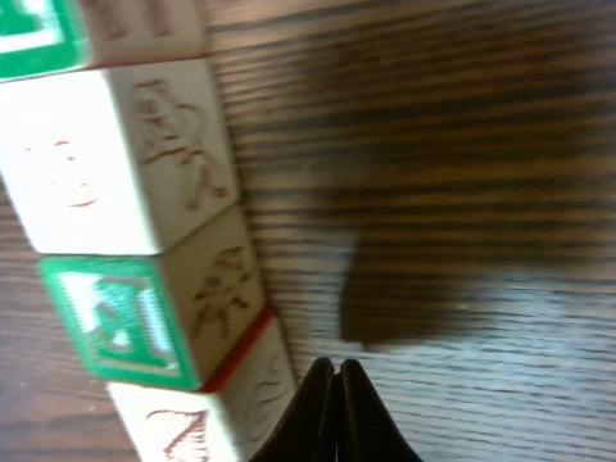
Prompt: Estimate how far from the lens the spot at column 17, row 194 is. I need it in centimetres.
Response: 7.7 centimetres

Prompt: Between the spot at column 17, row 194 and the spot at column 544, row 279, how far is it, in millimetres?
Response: 100 millimetres

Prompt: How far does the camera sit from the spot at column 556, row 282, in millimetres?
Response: 80 millimetres

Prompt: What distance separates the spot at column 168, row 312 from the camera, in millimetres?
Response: 77 millimetres

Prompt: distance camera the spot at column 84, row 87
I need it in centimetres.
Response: 6.3 centimetres

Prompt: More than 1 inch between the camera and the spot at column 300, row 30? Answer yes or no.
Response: yes

